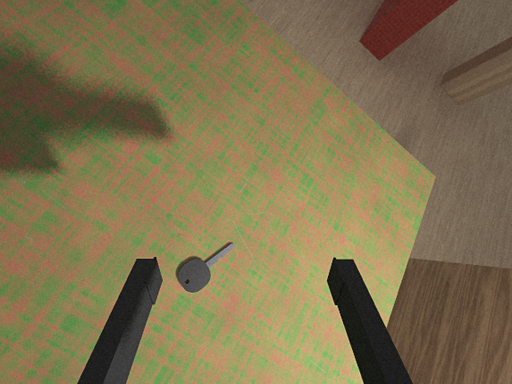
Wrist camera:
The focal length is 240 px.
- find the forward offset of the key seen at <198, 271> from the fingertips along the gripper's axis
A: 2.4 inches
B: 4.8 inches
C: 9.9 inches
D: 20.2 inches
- A: 2.4 inches
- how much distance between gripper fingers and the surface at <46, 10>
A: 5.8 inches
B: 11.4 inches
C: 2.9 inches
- B: 11.4 inches
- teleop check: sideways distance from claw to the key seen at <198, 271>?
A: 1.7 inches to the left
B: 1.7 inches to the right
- A: 1.7 inches to the left
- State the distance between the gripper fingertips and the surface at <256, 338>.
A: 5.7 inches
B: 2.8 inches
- A: 5.7 inches
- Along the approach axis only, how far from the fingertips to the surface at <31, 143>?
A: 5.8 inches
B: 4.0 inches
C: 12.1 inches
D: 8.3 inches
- B: 4.0 inches
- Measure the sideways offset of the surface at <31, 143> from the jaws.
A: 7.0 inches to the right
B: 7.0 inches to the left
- B: 7.0 inches to the left
